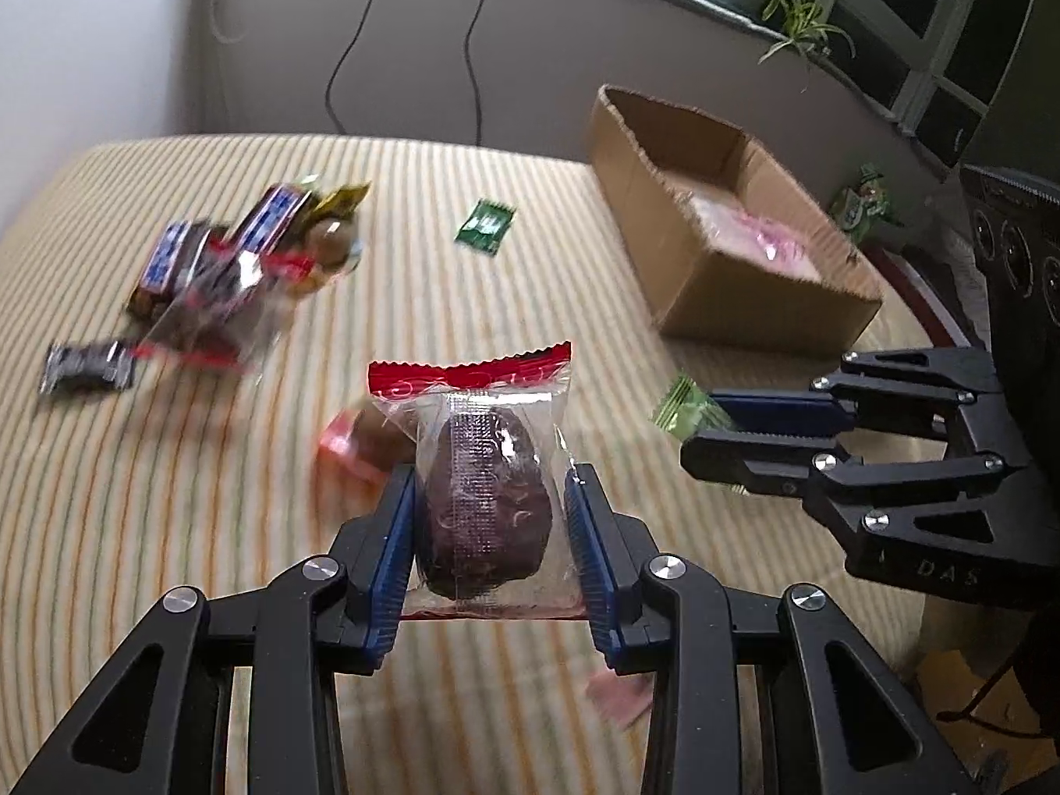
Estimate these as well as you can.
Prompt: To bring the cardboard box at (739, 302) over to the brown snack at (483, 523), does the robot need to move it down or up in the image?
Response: Down.

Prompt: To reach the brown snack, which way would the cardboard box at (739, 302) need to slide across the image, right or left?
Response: Left.

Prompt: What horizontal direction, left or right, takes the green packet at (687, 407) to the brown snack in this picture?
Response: Left.

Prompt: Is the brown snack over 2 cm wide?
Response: Yes.

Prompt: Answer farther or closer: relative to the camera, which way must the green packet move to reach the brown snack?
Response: Closer.

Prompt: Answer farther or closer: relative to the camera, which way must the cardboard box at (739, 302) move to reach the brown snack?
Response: Closer.

